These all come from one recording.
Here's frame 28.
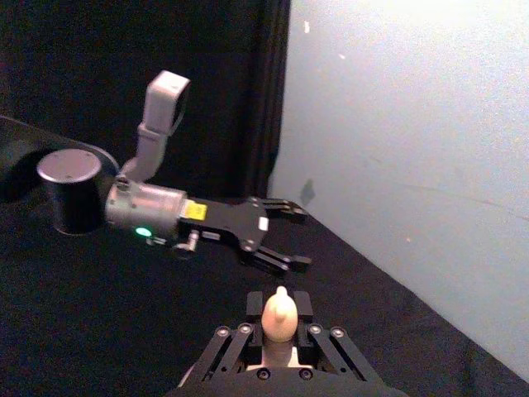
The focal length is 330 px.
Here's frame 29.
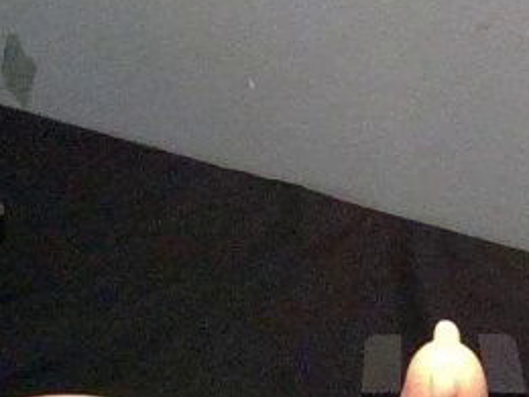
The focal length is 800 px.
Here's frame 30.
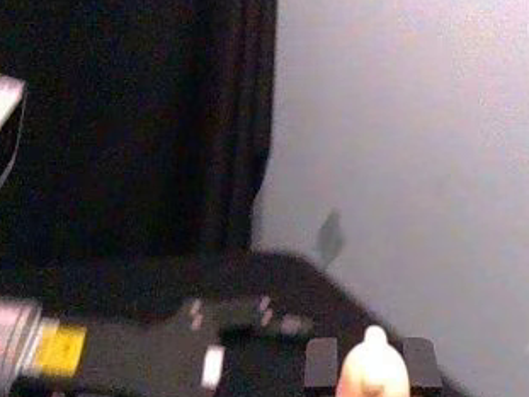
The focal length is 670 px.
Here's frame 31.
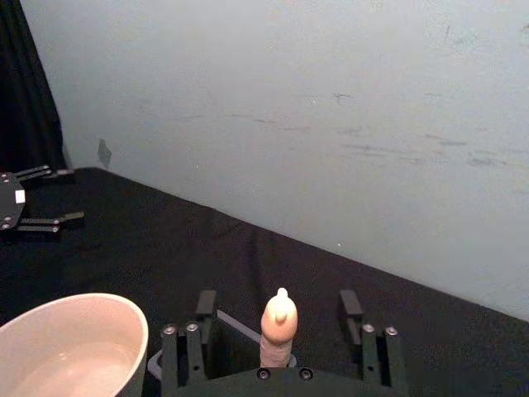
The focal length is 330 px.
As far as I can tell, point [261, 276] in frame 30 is 32 inches from the camera.
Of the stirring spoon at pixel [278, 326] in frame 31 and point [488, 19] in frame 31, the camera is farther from point [488, 19] in frame 31.
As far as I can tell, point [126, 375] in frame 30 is 14 inches from the camera.
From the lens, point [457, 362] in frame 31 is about 12 inches away.
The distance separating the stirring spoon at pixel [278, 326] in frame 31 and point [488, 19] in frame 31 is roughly 13 inches.
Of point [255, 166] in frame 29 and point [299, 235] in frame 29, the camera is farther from point [255, 166] in frame 29.
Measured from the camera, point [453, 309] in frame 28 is 18 inches away.
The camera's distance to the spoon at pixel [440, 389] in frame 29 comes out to 5 inches.
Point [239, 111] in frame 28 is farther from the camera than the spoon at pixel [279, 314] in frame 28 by 33 inches.
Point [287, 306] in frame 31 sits 6 inches from the camera.
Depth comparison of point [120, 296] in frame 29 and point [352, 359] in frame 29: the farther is point [120, 296] in frame 29.
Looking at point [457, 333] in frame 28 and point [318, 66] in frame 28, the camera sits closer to point [457, 333] in frame 28.
